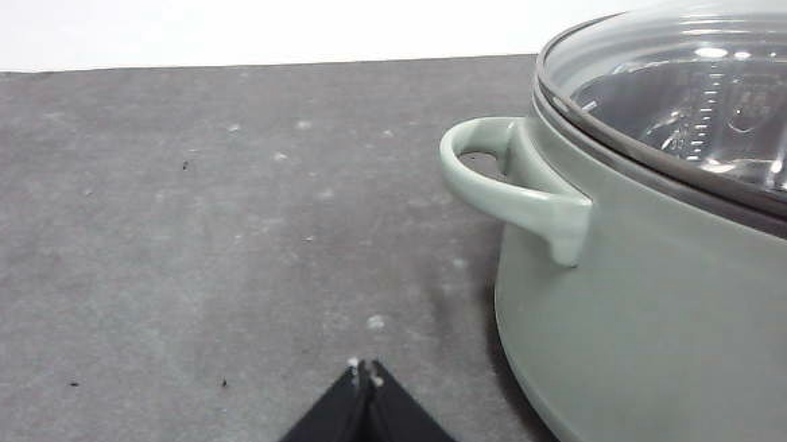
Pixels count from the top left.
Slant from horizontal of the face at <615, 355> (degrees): 89
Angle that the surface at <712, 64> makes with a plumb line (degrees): 28
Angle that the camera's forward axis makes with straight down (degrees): 60
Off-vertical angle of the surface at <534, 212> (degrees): 2
